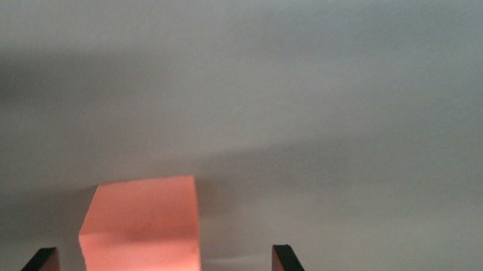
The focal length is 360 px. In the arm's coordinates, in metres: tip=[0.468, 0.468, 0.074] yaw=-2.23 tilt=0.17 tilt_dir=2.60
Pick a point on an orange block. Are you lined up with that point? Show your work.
Orange block: at (140, 230)
Where the gripper would land: (169, 212)
Gap right in the image ≈ -0.015 m
Gap up in the image ≈ -0.004 m
Image right, in the arm's axes = (cos(yaw), sin(yaw)) = (cos(-2.23), sin(-2.23)) = (-0.612, -0.790)
Image up, in the arm's axes = (-sin(yaw), cos(yaw)) = (0.790, -0.612)
Move = gap right × image right + gap up × image up = -0.015 × (-0.612, -0.790) + (-0.004) × (0.790, -0.612) = (0.006, 0.014) m
Goal = tip + move = (0.468, 0.468) + (0.006, 0.014) = (0.474, 0.482) m
Distance to move = √(0.006² + 0.014²) = 0.015 m
Lined up (within 0.02 m)? 0.015 < 0.02, so yes
